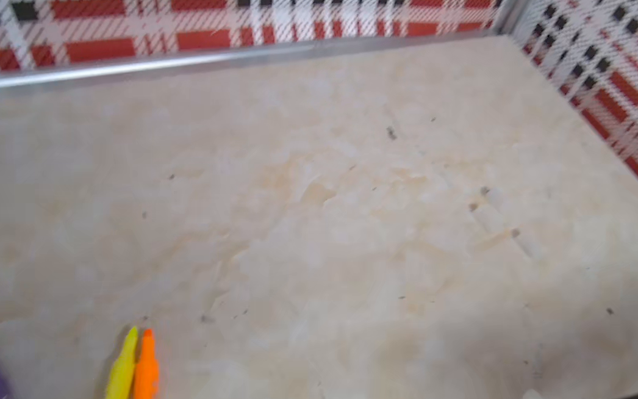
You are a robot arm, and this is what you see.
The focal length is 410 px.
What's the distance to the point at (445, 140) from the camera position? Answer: 553 millimeters
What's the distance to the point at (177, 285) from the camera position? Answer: 371 millimeters
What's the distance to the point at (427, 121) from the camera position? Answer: 566 millimeters
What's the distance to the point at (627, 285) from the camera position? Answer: 456 millimeters
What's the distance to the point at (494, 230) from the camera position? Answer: 471 millimeters
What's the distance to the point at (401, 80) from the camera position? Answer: 607 millimeters
